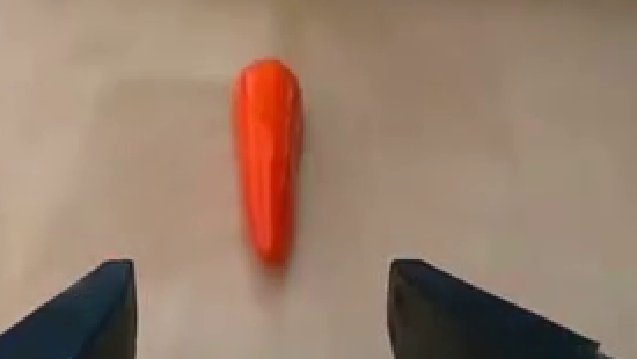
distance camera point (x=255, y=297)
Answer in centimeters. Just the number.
13.7
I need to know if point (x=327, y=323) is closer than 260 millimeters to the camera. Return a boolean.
true
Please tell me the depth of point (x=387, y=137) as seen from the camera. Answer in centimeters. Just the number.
17.1
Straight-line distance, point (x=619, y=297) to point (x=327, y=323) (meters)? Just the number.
0.052
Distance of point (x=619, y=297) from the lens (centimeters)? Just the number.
14.3
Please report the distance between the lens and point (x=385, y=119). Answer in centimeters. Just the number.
17.6
